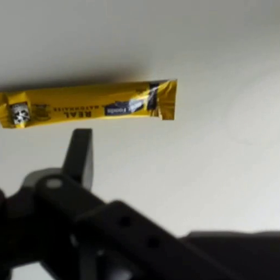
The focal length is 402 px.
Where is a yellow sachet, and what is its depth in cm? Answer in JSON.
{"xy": [82, 104], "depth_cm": 23.7}
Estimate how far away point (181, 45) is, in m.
0.240
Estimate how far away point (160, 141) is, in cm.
28.6
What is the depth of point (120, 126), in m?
0.271
